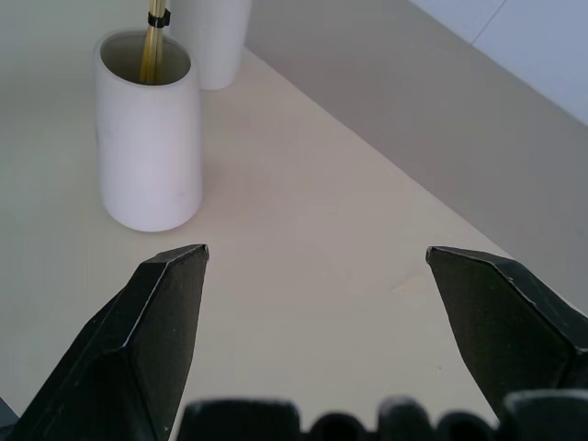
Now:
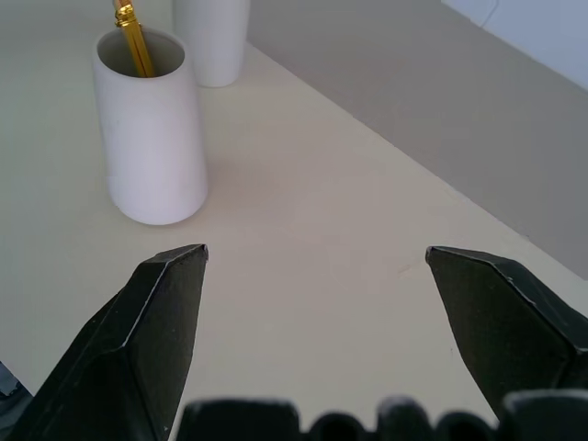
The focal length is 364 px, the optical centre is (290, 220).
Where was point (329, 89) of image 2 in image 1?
[324, 97]
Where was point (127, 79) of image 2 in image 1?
[129, 84]
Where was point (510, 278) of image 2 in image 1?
on the gripper
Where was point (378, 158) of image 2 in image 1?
[372, 169]
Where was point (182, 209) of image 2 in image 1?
[176, 216]
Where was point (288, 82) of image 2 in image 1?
[284, 88]
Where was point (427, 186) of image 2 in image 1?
[418, 199]
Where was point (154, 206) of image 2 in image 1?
[148, 212]
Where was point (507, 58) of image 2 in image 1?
[495, 74]
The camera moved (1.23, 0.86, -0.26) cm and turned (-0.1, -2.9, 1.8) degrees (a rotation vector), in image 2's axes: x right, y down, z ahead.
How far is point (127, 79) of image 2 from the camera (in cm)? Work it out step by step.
In image 1: (129, 84)
Lens distortion: small
Corrected for the turn = (129, 84) rotated by (0.1, 2.9, -1.8) degrees = (146, 91)
Parallax in x = 146 - 127 = 19 px
Pixels from centre = 146 - 290 = -144 px
Depth = (focal length · move right - pixels from centre · move ahead) / parallax = (364 · 1.23 - (-144) · (-0.26)) / 19 = (447.72 - 37.44) / 19 = 410.28 / 19 = 21.6 cm
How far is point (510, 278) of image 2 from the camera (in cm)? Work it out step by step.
In image 1: it moves with the camera, so can't triangulate
Depth ≈ 7.2 cm
